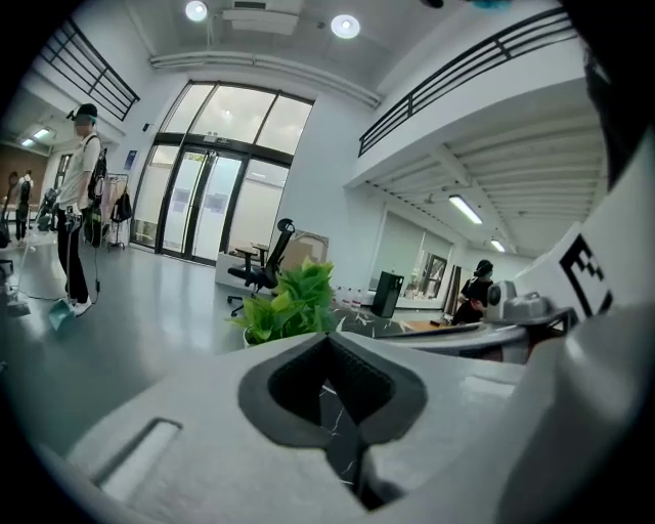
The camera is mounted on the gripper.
Looking through the camera, the black office chair at <262, 271> is about 164 cm away.
For the surface at <452, 199> versus the surface at <307, 230>, the deeper object is the surface at <307, 230>.
From where the picture was taken, the surface at <222, 195> is about 273 cm away.
The distance from the black office chair at <262, 271> to the surface at <242, 219> is 195 cm.
The camera is separated from the surface at <442, 232> by 440 cm.
